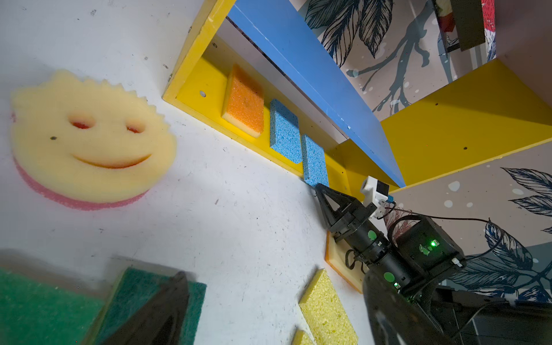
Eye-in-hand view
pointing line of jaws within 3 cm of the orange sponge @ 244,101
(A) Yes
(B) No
(B) No
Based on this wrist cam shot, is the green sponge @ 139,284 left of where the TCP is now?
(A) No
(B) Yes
(B) Yes
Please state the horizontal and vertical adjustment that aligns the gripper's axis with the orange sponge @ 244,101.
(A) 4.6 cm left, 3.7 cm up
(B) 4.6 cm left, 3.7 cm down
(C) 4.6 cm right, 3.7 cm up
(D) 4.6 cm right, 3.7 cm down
(A) 4.6 cm left, 3.7 cm up
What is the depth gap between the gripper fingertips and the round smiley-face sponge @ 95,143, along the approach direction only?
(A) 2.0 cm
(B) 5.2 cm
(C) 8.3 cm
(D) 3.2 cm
(C) 8.3 cm
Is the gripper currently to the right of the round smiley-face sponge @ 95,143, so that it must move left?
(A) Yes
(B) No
(A) Yes
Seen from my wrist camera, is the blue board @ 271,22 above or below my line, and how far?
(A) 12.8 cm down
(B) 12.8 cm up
(B) 12.8 cm up
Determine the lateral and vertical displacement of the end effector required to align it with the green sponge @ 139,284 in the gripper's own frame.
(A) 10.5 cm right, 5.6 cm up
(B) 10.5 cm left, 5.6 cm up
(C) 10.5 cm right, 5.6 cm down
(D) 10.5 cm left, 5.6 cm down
(D) 10.5 cm left, 5.6 cm down
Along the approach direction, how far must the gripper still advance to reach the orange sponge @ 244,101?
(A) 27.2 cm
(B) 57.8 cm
(A) 27.2 cm
